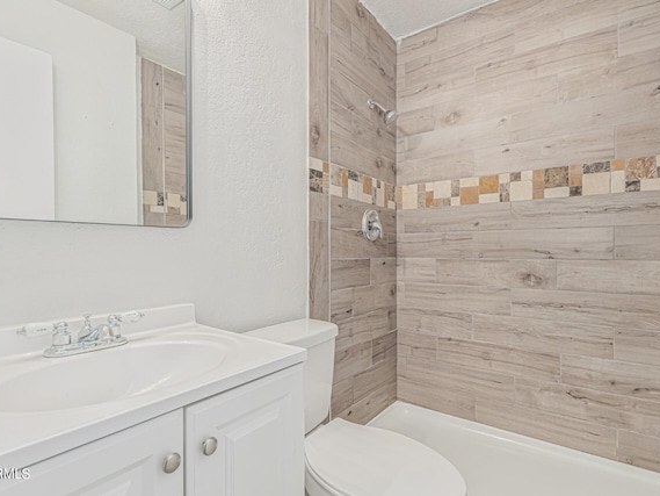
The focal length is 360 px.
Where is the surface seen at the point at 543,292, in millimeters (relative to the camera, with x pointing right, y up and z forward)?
(1046, -216, 1818)

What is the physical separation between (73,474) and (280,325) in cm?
91

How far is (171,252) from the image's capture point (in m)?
1.06

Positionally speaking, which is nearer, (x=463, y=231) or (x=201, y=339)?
(x=201, y=339)

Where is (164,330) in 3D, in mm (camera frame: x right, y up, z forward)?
(-460, -228, 997)

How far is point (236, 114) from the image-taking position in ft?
4.12

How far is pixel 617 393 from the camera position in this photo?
1656mm

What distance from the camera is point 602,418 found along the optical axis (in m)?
1.69

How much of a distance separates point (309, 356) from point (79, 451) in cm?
83

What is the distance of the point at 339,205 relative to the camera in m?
1.75

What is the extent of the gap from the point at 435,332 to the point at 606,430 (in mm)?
842

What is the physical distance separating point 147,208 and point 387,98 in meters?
1.63

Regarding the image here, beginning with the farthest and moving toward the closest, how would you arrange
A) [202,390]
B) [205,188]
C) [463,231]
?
[463,231] → [205,188] → [202,390]

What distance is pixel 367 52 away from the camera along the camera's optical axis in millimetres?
1963

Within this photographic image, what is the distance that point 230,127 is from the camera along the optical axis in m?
1.24

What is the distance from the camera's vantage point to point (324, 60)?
5.44ft

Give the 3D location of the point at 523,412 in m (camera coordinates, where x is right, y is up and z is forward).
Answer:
(0.97, -0.83, 1.86)

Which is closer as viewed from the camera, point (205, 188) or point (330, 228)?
point (205, 188)

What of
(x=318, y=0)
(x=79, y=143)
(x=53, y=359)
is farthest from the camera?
(x=318, y=0)

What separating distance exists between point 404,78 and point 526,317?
5.02ft

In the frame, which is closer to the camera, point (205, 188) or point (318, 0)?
point (205, 188)

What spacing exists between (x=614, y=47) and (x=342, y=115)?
1248 millimetres

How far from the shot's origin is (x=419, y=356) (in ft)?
7.11
